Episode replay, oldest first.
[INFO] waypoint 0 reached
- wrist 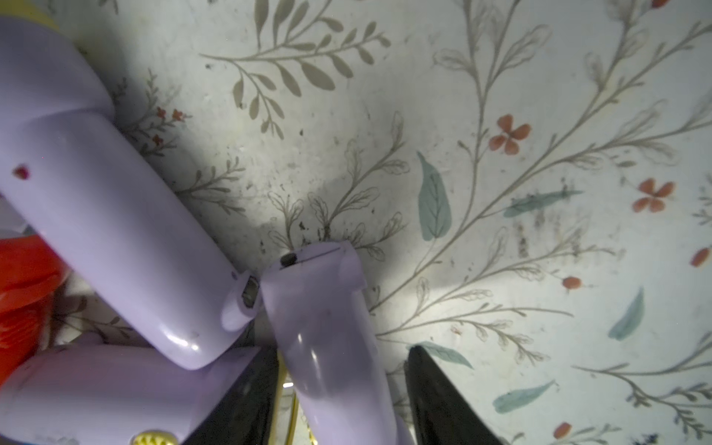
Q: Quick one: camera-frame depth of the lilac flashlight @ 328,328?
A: Maybe 3.4 in.
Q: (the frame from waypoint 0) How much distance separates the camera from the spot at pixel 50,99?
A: Close to 2.8 in.
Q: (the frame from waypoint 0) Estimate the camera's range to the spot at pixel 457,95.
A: It's about 3.6 in away.
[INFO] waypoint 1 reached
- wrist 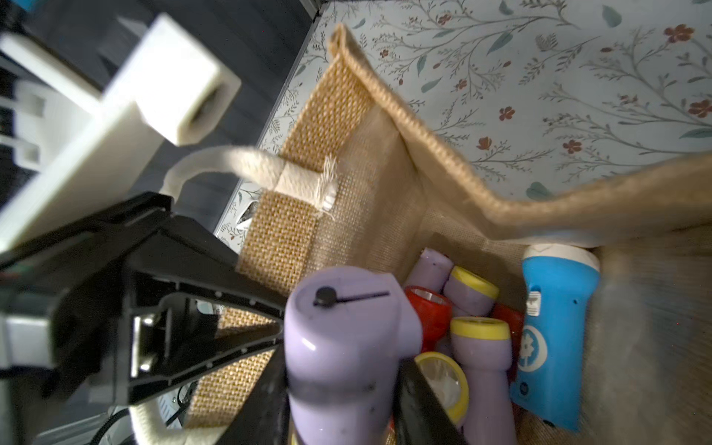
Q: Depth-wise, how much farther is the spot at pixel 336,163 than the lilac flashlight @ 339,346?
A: I'd say 2.2 in.
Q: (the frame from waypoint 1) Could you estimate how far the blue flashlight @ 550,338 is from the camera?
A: The camera is 7.0 in from the blue flashlight @ 550,338.
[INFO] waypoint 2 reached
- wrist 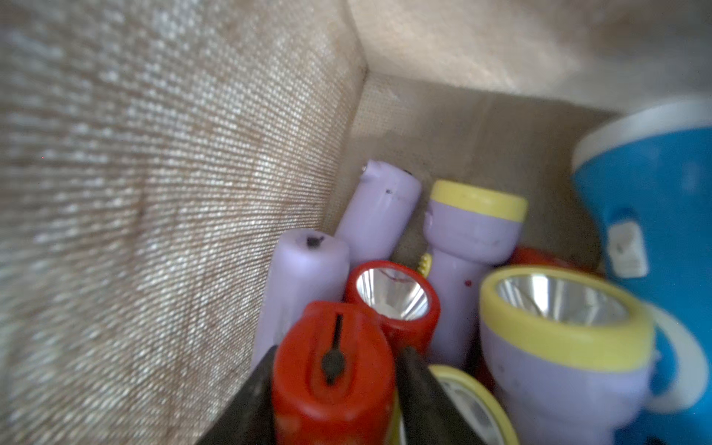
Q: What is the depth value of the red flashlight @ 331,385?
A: Roughly 2.8 in from the viewpoint.
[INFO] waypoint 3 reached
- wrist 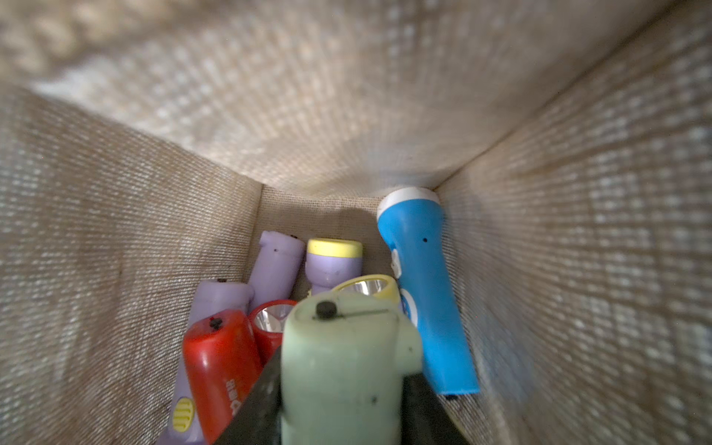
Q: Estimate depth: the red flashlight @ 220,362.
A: The red flashlight @ 220,362 sits about 5.2 in away.
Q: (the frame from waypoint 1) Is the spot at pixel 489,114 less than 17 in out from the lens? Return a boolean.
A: true
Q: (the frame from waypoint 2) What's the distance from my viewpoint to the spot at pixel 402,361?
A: Close to 3.3 in.
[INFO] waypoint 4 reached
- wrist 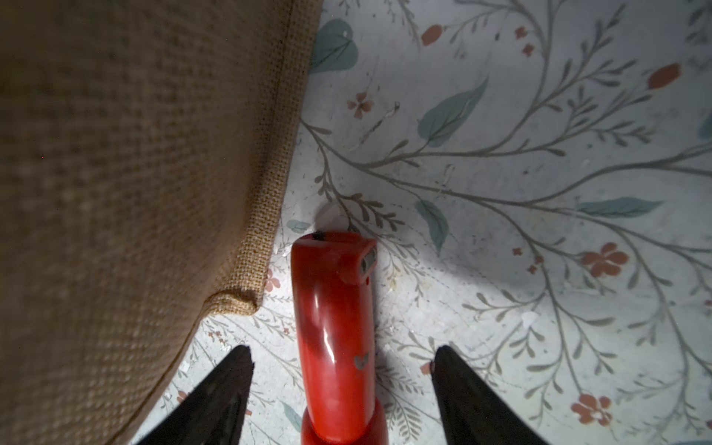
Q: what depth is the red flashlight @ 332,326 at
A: Roughly 3.9 in.
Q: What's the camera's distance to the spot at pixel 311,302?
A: About 3.9 in.
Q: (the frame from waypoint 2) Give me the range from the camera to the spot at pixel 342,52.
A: About 3.8 in.
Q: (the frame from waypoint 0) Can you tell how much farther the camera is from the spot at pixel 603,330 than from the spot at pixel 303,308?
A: The spot at pixel 603,330 is farther by 1.2 in.
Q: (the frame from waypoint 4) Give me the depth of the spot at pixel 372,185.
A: 4.7 in from the camera.
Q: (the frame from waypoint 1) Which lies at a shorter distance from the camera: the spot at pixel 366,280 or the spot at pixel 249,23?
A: The spot at pixel 366,280 is nearer.
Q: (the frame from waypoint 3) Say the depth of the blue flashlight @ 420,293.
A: 5.3 in.
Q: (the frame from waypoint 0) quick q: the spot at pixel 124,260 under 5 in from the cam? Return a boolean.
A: true
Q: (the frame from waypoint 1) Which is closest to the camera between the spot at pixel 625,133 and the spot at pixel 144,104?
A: The spot at pixel 144,104 is closer to the camera.
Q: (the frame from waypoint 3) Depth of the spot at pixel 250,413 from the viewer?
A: Approximately 2.5 in.
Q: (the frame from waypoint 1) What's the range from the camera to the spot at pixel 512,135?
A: Its depth is about 11.4 in.
